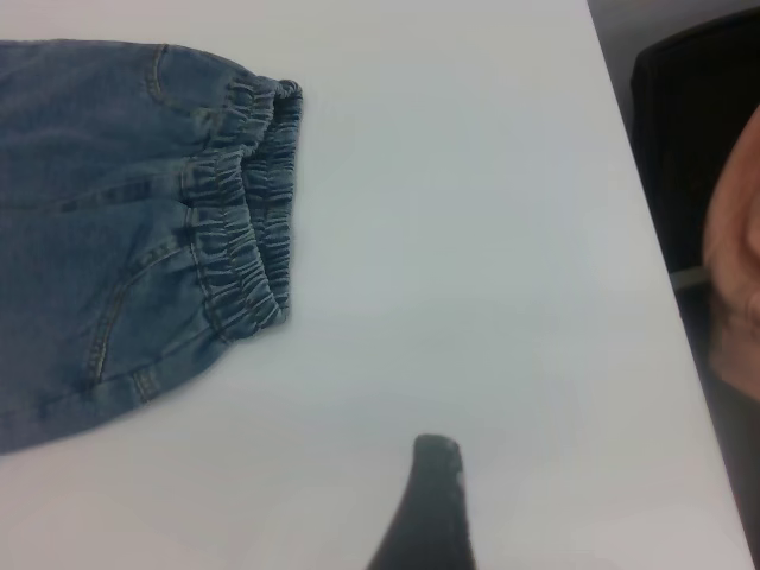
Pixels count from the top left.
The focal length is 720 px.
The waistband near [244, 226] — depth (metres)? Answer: 0.492 m
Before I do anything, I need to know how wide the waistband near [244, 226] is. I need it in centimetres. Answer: 6.9 cm
